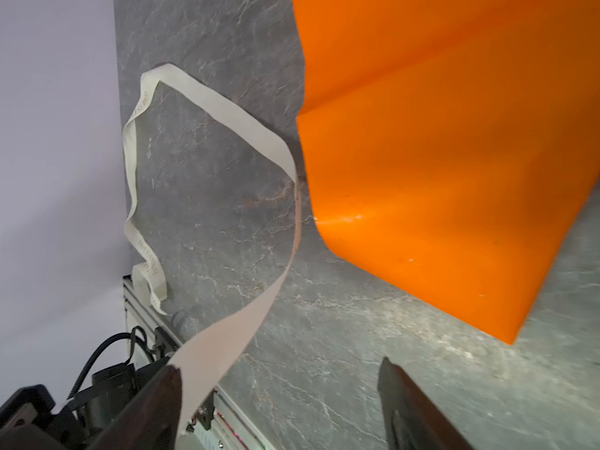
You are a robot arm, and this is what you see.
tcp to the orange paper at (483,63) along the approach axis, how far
6.8cm.

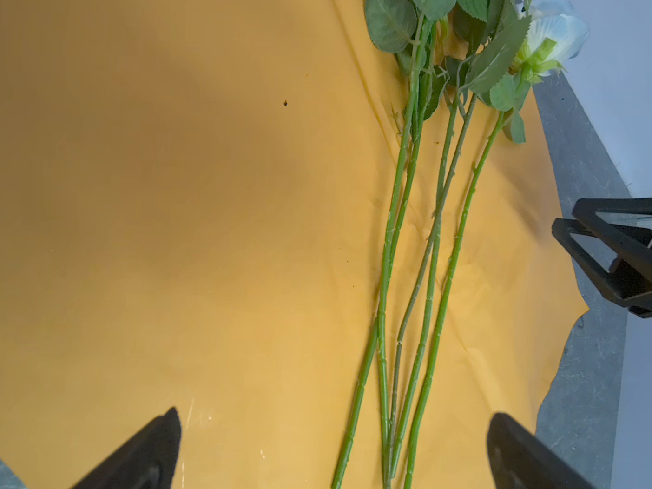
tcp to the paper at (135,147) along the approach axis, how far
11.0cm.

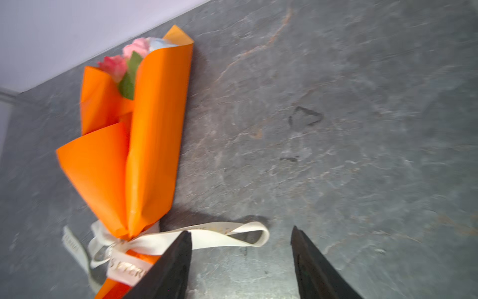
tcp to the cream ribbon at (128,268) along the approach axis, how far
6.5cm.

